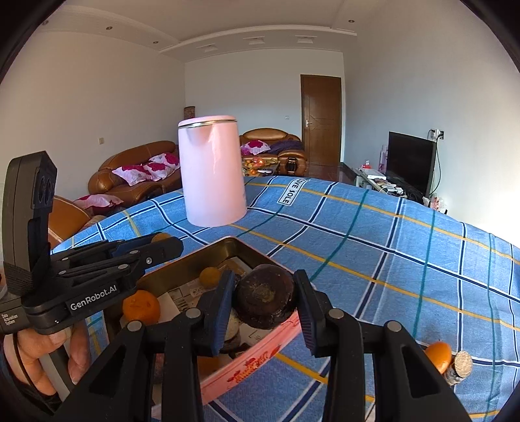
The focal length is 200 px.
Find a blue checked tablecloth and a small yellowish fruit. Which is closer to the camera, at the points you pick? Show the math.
Blue checked tablecloth: at (390, 243), depth ≈ 29.0 cm
Small yellowish fruit: at (210, 276), depth ≈ 23.8 cm
Compare the depths: 23.8 < 29.0
Closer: small yellowish fruit
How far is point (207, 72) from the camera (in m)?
3.37
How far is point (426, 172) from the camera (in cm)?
108.5
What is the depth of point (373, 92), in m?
2.10
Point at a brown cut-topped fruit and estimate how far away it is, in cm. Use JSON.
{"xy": [265, 297], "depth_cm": 9.9}
